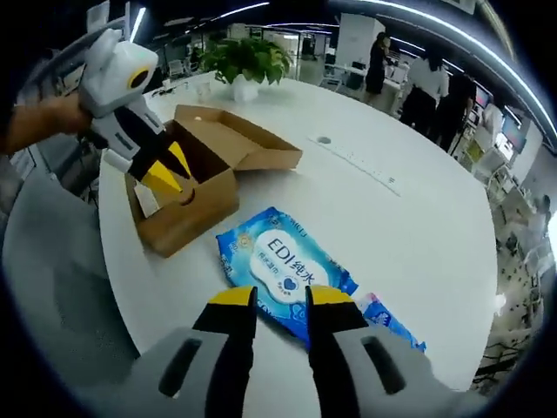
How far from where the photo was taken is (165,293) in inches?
8.15

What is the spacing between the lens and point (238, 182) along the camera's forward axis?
0.355 m

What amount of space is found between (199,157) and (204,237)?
15.7 cm

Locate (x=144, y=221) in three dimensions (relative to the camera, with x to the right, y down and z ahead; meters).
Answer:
(-0.164, 0.019, 0.180)

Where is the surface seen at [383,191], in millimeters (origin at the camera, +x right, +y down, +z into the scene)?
(234, -33, 365)

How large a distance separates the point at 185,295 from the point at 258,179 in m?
0.250

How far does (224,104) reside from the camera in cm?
66.2

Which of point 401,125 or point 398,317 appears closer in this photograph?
point 398,317

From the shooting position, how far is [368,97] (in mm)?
2214

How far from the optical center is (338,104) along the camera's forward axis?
0.738 metres

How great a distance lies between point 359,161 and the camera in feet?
1.410

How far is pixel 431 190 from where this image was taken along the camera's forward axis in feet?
1.264

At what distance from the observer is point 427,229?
11.80 inches

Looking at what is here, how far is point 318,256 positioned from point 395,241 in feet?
0.551

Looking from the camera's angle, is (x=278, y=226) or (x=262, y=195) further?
(x=262, y=195)

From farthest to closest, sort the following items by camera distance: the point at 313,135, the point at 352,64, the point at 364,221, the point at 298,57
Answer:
the point at 298,57 → the point at 352,64 → the point at 313,135 → the point at 364,221

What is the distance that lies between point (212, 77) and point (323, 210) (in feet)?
4.730

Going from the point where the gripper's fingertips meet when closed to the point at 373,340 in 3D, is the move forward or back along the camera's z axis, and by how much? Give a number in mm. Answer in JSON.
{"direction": "back", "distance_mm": 77}

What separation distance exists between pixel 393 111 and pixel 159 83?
3616mm

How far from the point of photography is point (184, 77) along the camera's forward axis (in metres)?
4.051

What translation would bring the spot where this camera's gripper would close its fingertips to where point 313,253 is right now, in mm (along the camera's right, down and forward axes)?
(34, 7, 104)

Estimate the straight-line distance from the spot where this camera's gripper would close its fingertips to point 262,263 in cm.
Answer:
9.7

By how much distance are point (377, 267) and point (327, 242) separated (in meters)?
0.094

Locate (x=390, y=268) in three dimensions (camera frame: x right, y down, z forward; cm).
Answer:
(18.2, 10.3, 24.8)

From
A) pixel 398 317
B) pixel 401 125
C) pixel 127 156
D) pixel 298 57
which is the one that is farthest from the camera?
pixel 298 57

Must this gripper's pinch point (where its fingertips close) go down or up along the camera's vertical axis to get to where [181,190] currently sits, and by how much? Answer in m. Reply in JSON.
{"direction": "up", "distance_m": 0.073}

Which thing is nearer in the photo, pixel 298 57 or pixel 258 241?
pixel 258 241
